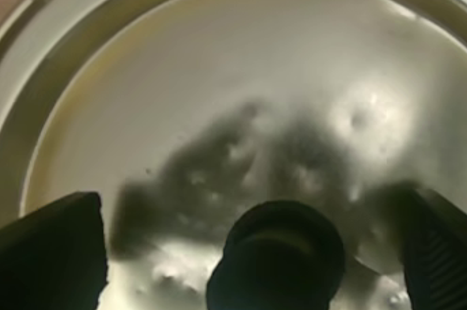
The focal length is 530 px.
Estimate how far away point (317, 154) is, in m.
0.126
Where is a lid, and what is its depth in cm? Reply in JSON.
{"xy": [313, 82], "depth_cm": 12.9}
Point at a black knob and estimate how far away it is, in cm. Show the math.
Position in the image: (274, 282)
Opposite edges: (223, 256), (330, 303)
Span in pixels = sqrt((330 - 223)**2 + (303 - 256)**2) = 117 px
Physical span ~ 2.3 cm
Depth = focal length * physical span / span in pixels = 530 * 2.3 / 117 = 10.4 cm
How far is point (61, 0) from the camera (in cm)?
12.6
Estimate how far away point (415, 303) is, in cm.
10.9
